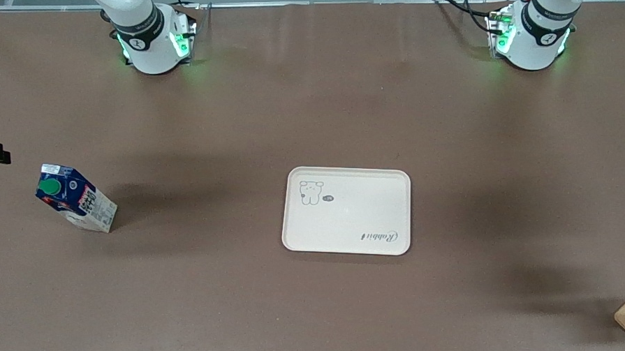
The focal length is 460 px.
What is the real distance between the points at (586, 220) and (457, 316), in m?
0.403
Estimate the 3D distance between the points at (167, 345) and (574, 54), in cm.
128.7
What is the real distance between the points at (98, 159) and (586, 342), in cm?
125.9
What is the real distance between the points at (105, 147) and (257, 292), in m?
0.572
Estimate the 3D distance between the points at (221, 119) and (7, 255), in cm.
61.0
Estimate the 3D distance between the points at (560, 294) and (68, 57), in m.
1.447
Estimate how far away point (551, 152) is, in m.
1.177
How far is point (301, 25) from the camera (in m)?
1.327
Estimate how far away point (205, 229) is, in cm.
112.5
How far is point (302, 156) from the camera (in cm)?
118.7
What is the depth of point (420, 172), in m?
1.158
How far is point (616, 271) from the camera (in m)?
1.065
